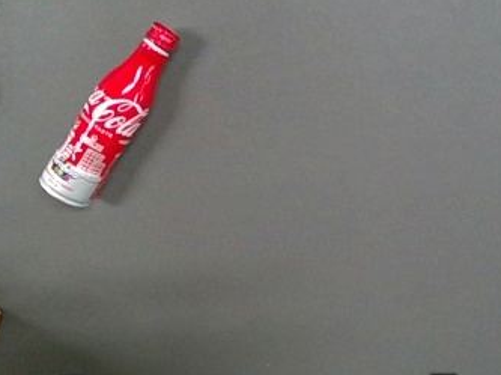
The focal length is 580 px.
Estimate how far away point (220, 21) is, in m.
0.556
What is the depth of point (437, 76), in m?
0.561
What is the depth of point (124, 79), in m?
0.521
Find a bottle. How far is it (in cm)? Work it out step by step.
Location: (109, 118)
Opposite edges: (58, 201), (168, 28)
Size in the image = √((168 - 58)² + (201 - 28)²) = 205 px
True size ≈ 18.9 cm
Distance from the camera = focal length × true size / size in the image = 580 × 18.9 / 205 = 53.5 cm
